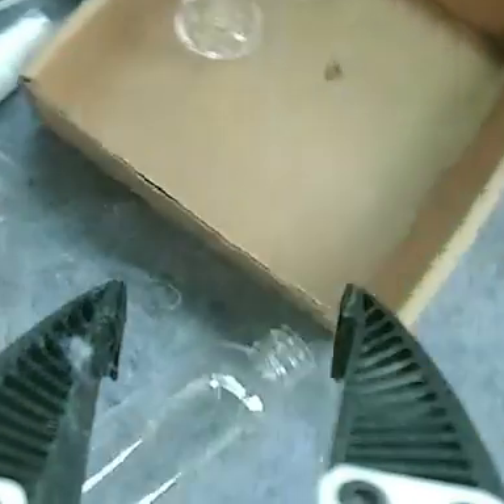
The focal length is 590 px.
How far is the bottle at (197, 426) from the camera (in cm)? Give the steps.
Real size: about 3.0 cm
Edges: (163, 384), (219, 454)
Size in the image = sqrt((219 - 163)^2 + (454 - 384)^2) = 90 px
Distance = focal length * real size / size in the image = 590 * 3.0 / 90 = 19.7 cm
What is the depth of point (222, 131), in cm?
23.6
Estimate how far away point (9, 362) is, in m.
0.10
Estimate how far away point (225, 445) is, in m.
0.21
